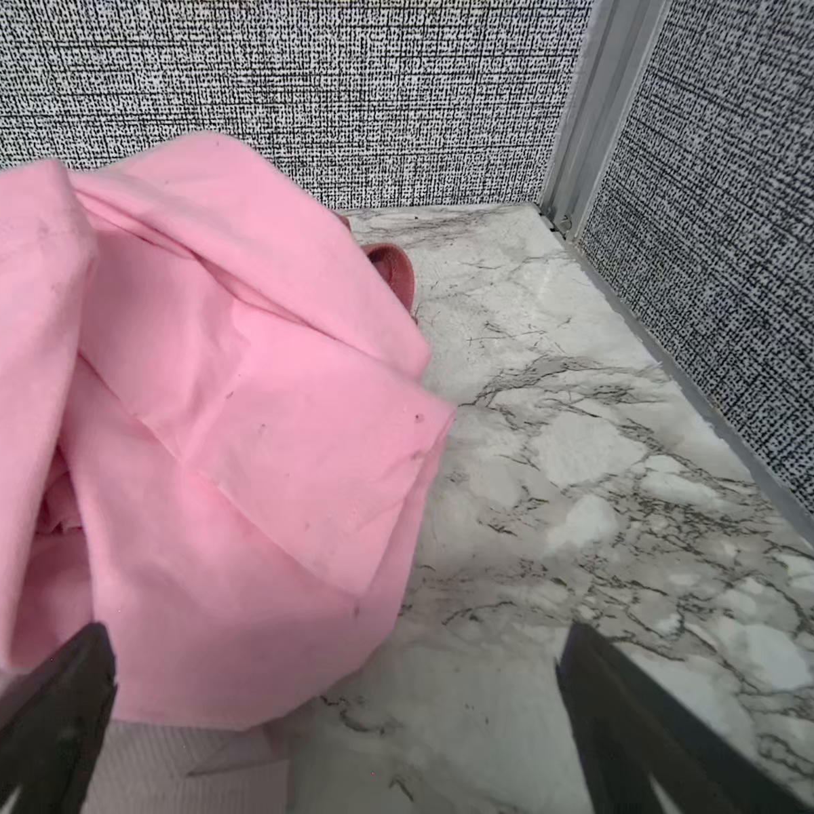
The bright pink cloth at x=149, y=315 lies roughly twelve centimetres from the fingertips.
